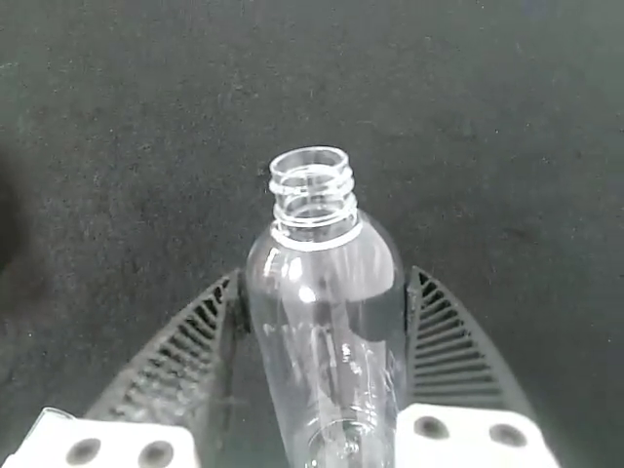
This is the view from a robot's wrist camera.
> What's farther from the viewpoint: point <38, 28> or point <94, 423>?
Point <38, 28>.
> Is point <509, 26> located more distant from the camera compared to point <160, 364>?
Yes.
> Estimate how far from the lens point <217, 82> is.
29.3 centimetres.
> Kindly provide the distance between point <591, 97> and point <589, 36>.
4.7 centimetres.
